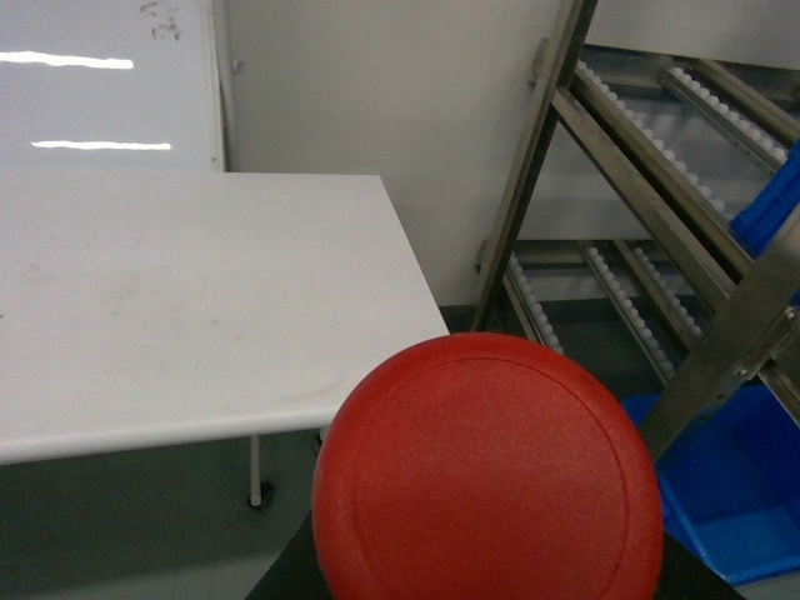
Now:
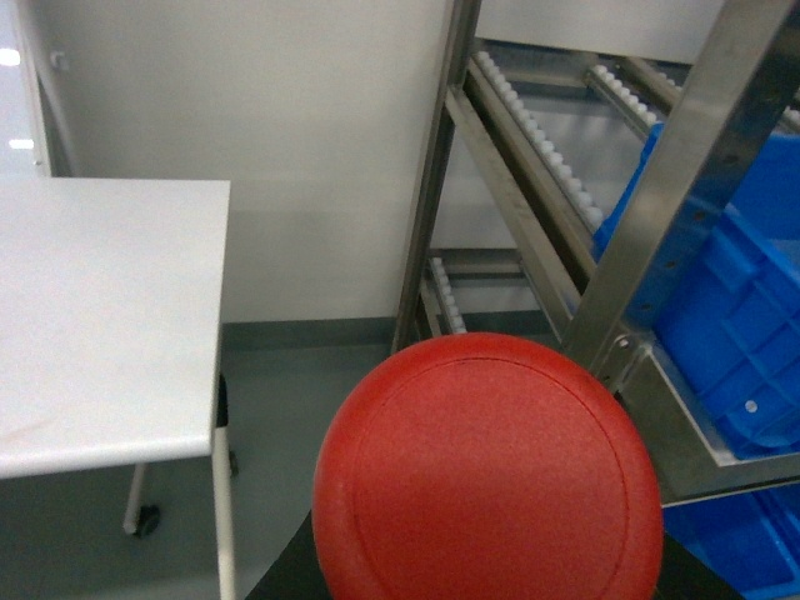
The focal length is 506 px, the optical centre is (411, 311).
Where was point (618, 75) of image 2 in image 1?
[693, 76]
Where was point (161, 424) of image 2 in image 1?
hidden
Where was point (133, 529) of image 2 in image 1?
[258, 501]
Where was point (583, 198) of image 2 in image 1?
[702, 191]
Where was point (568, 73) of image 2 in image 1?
[645, 74]
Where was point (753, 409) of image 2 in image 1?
out of view
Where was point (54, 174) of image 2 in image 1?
[225, 169]
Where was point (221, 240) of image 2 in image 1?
[398, 229]
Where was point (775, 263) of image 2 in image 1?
out of view
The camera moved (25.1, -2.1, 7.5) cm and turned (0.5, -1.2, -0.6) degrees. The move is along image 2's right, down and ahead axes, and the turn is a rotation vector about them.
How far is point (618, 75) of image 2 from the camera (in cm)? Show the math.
Same point in image 1: (693, 76)
Lens distortion: small
With the camera's turn undone = (693, 76) rotated by (-0.5, 1.2, 0.6) degrees = (708, 82)
Shift in x = 708 - 618 = 90 px
Pixels from centre = 708 - 411 = 297 px
Depth = (focal length * move right - pixels from centre * move ahead) / shift = (506 * 25.1 - 297 * 7.5) / 90 = (12700.6 - 2227.5) / 90 = 10473.1 / 90 = 116.4 cm
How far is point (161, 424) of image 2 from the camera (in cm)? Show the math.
Same point in image 1: hidden, so can't triangulate
Depth ~ 44.8 cm
